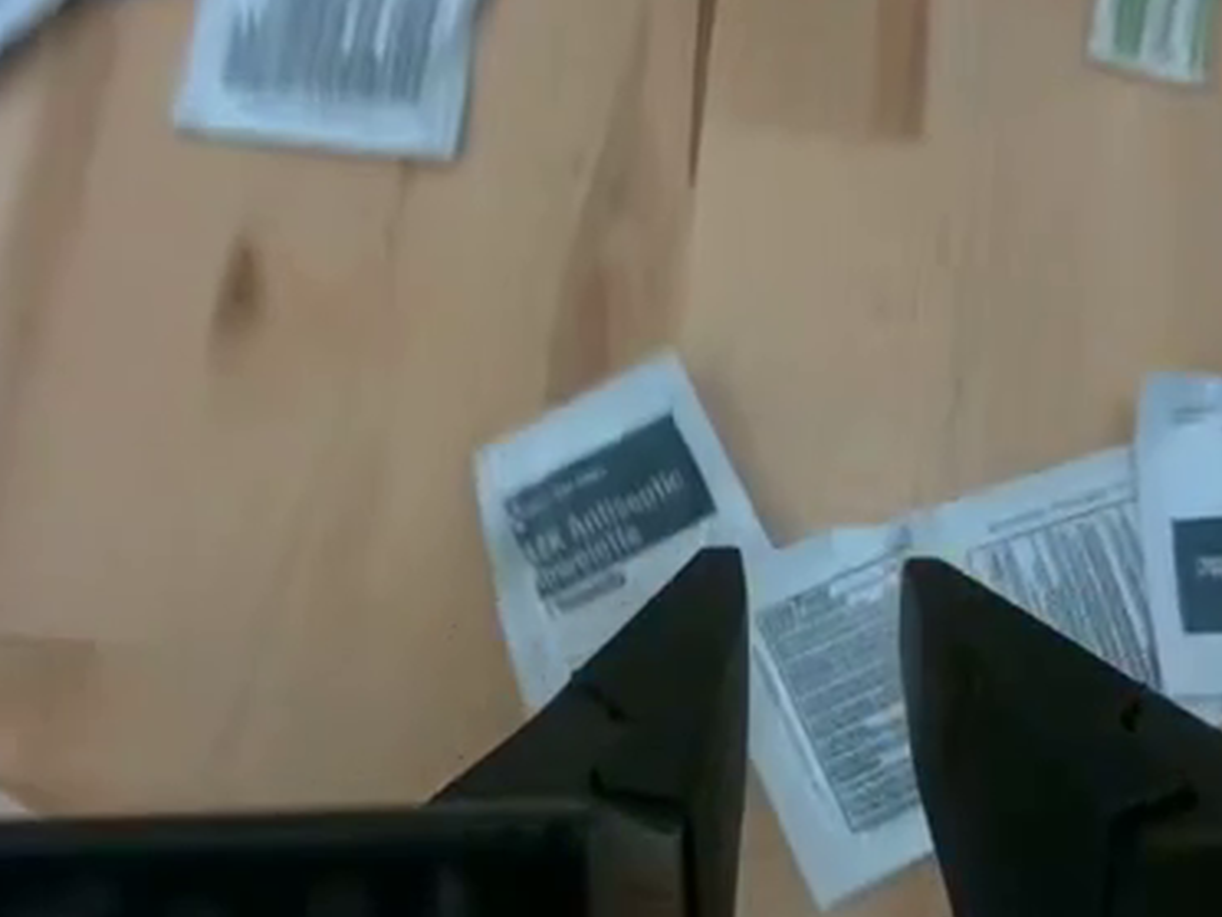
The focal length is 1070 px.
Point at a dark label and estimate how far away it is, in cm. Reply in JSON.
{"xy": [612, 511], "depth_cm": 19.0}
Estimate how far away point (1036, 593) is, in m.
0.187
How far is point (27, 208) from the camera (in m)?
0.204
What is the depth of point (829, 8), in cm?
21.6
